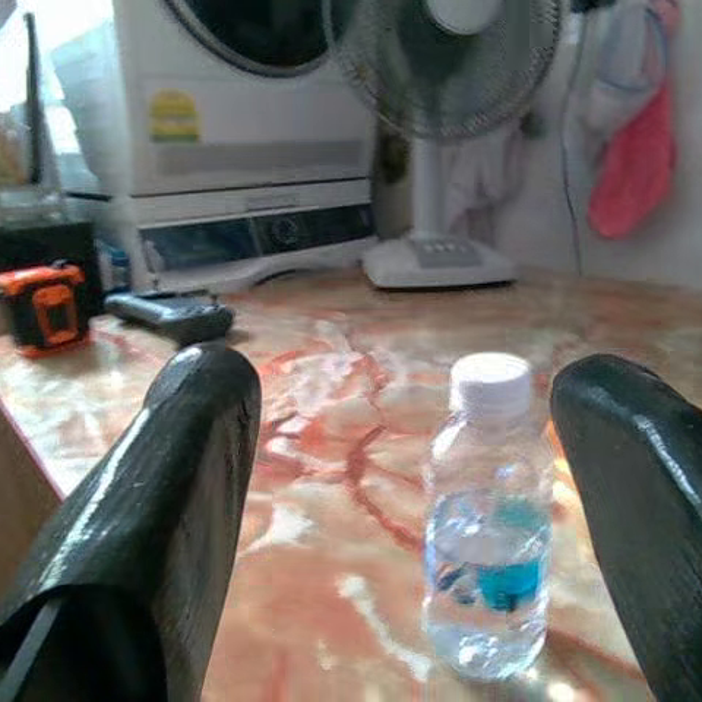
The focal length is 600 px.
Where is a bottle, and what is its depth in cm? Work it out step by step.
Position in the image: (486, 518)
Endpoints: (427, 517), (552, 517)
Apparent size = 552 − 427 = 125 px
Physical size ≈ 4.9 cm
Depth = focal length × physical size / apparent size = 600 × 4.9 / 125 = 23.5 cm
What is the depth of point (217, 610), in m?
0.078
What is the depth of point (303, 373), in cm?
58.5
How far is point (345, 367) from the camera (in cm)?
59.9
